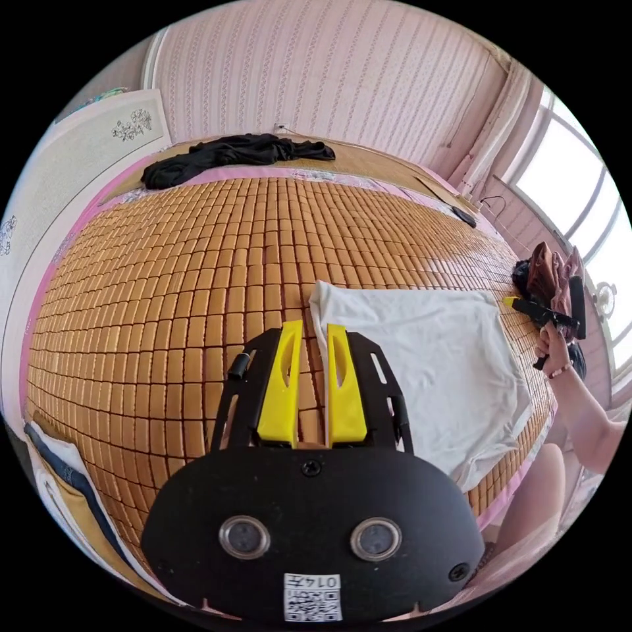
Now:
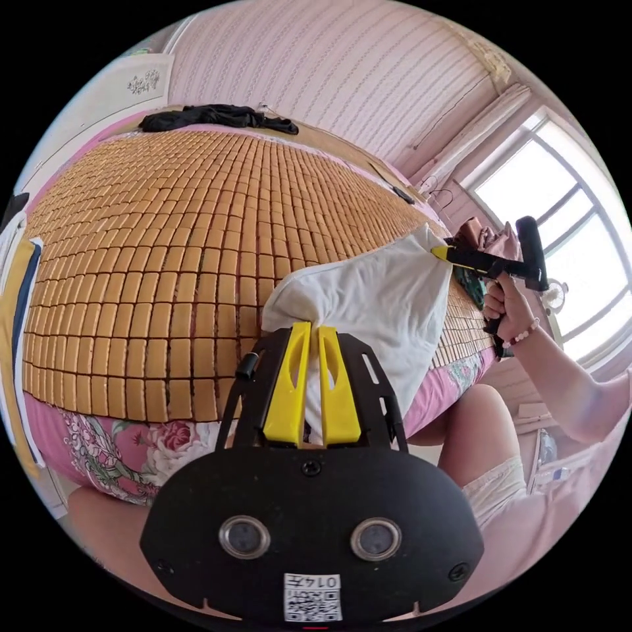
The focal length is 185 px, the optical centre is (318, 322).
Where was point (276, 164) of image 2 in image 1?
[347, 231]
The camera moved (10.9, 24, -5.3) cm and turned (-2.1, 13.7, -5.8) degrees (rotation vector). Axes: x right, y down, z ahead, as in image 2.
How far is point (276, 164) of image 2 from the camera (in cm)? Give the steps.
Same point in image 1: (347, 231)
Lens distortion: too large to triangulate
Estimated depth ~ 38.4 cm
